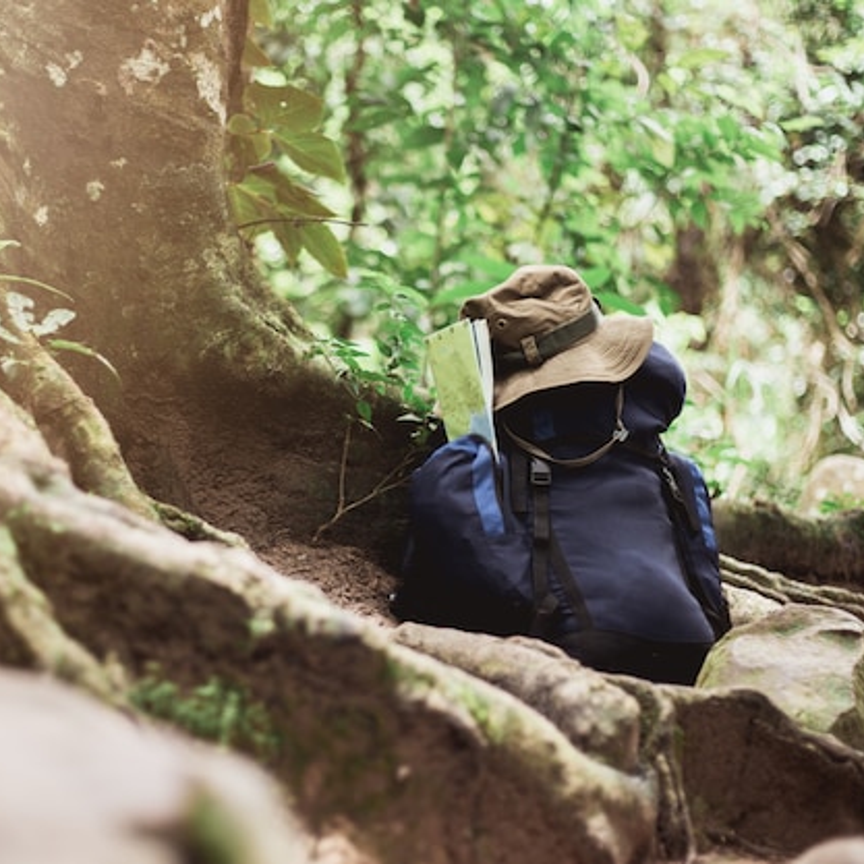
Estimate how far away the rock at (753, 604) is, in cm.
374.8
